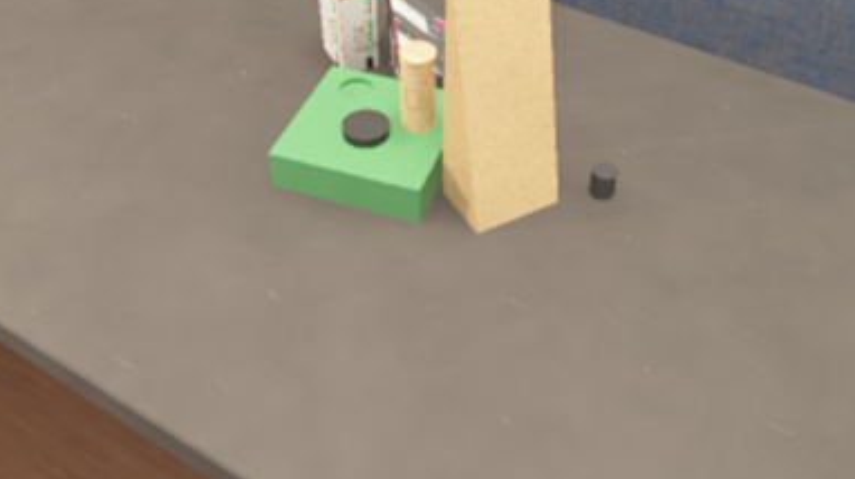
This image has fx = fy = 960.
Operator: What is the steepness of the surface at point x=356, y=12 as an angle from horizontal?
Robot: 90°.
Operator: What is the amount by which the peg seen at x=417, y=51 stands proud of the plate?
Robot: 0.06 meters.
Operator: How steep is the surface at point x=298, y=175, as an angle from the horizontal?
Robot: 90°.
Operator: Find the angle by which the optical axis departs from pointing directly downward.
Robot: 45°.
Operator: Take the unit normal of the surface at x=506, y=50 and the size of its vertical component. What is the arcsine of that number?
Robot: 14°.
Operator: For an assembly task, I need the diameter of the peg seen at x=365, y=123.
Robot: 0.03 meters.
